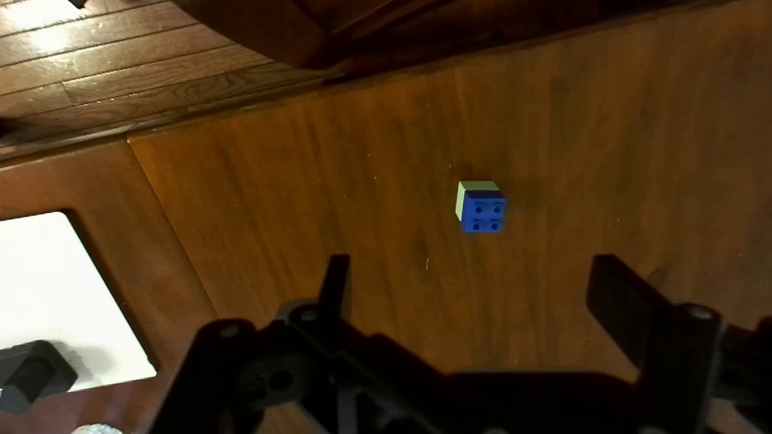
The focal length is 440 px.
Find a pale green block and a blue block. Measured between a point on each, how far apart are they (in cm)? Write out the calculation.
Pale green block: pixel (477, 187), depth ≈ 39.8 cm
Blue block: pixel (482, 215), depth ≈ 38.2 cm
Gap in the image plane ≈ 2.6 cm
Depth gap = 39.8 - 38.2 = 1.6 cm
Straight-line distance = √(gap in the image plane² + depth gap²) = √(2.6² + 1.6²) = 3.1 cm
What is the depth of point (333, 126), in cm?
37.6
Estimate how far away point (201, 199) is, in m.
0.396
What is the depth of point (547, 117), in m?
0.389
